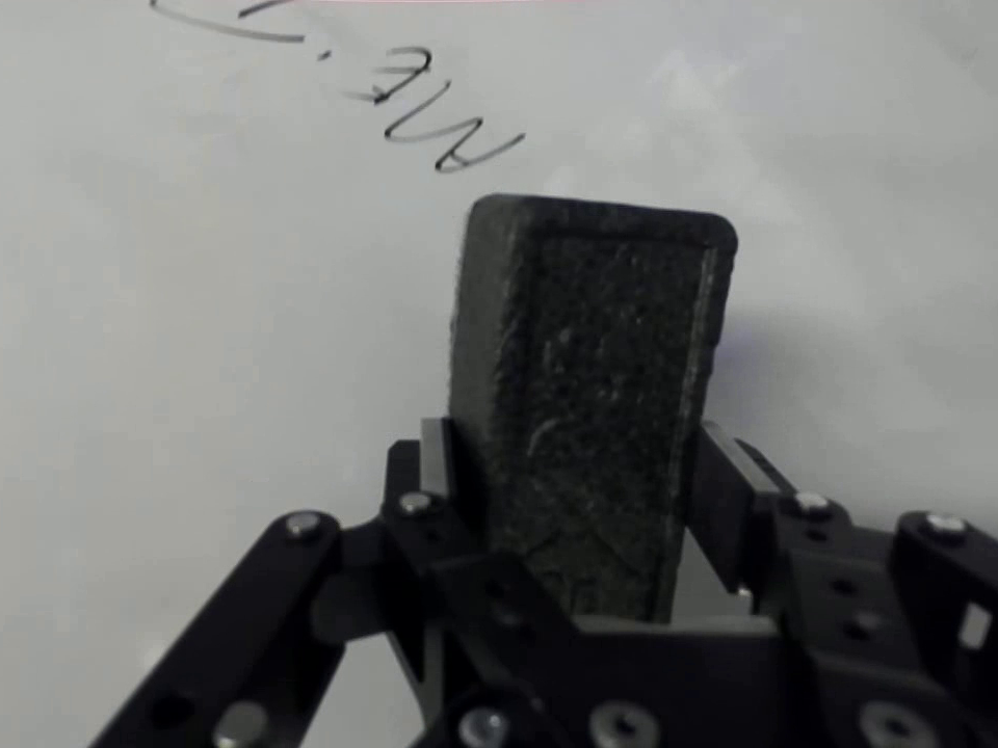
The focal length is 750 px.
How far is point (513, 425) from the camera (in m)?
0.142
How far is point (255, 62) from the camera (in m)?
0.225
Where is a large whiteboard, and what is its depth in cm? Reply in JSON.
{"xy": [82, 313], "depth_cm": 18.9}
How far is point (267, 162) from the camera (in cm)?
21.8
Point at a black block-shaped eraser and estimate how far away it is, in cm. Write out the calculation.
Pixel: (603, 344)
Opposite edges: (450, 386), (697, 422)
Apparent span = sqrt((697 - 450)^2 + (422 - 386)^2) = 250 px
True span ≈ 5.0 cm
Depth = focal length * true span / apparent span = 750 * 5.0 / 250 = 15.0 cm
